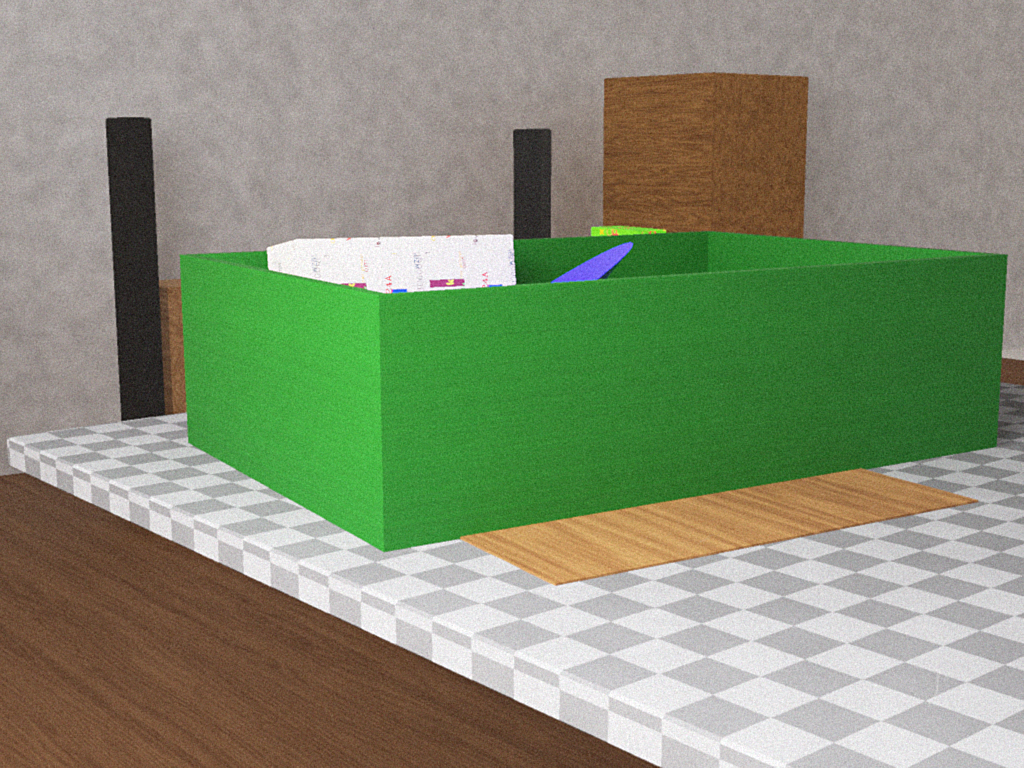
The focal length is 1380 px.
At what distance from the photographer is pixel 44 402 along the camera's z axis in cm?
386.6

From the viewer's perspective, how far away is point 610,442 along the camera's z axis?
0.992 metres

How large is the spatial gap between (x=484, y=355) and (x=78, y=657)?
1.789 metres

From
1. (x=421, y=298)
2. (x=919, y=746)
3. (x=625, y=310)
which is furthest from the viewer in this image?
(x=625, y=310)

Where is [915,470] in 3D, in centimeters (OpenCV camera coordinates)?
(33.1, 7.1, 113.0)

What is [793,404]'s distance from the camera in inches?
42.54

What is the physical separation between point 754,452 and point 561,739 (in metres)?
1.168

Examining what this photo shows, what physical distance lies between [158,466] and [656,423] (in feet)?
1.405

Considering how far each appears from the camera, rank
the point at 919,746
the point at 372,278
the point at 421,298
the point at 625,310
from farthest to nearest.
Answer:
1. the point at 372,278
2. the point at 625,310
3. the point at 421,298
4. the point at 919,746

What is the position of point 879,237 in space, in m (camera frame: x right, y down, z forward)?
(1.486, -0.592, 5.567)

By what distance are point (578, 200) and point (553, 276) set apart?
3381 mm

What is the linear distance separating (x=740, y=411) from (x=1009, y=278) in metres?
5.398

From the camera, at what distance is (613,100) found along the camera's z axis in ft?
14.179

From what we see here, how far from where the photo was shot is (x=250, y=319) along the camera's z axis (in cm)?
108.0

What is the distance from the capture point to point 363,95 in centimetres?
425.6

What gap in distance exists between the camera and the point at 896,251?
4.198 ft

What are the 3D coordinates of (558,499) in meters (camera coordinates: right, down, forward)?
(0.033, 0.082, 0.975)

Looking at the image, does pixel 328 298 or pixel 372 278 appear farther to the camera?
pixel 372 278

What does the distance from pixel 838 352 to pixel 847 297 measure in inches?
1.74

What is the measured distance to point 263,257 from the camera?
1.245 meters

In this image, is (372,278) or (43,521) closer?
(372,278)

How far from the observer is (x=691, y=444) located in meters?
1.032

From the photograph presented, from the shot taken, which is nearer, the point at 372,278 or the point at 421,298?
the point at 421,298
